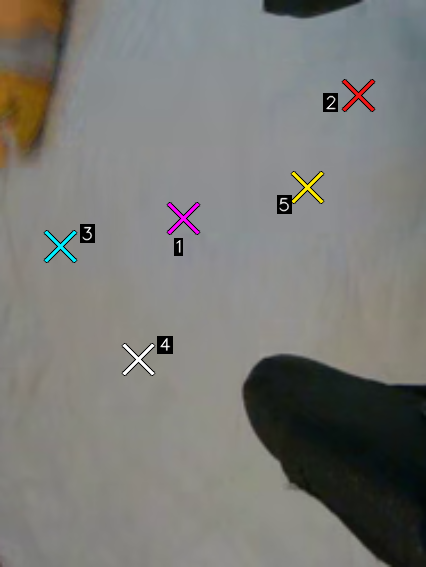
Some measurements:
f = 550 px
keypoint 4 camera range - 20.3in
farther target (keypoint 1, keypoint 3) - keypoint 3
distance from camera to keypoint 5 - 12.7in
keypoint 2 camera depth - 11.5in
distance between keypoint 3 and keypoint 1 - 9.5in
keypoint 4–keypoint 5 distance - 10.3in
